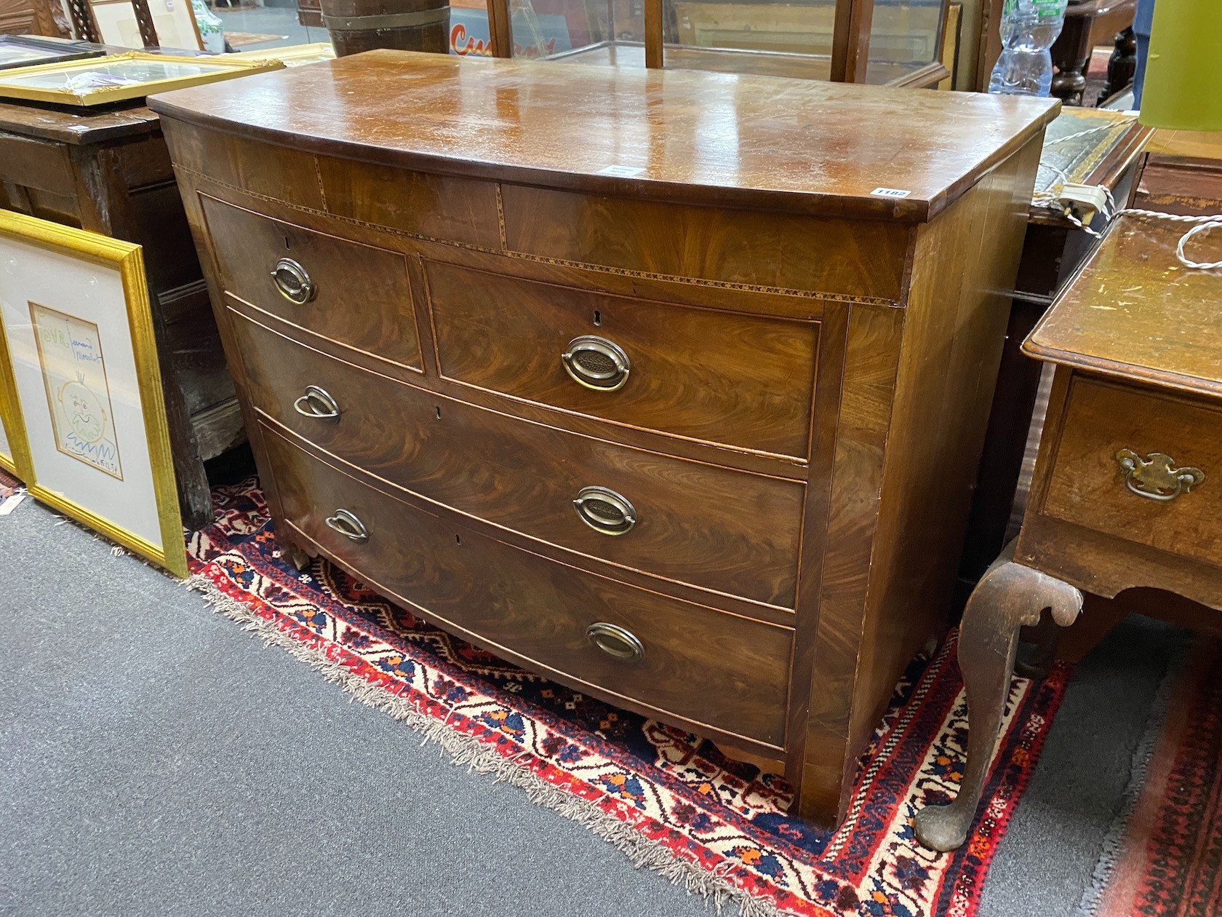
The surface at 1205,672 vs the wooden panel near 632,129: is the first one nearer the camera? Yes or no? No
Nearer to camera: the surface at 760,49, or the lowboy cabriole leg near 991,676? Pretty sure it's the lowboy cabriole leg near 991,676.
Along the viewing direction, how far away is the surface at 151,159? 195.9 centimetres from the camera.
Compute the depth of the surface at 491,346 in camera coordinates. Estimated at 145.3 centimetres.
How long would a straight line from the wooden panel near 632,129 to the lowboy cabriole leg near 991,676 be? Best guess: 76.6 centimetres.
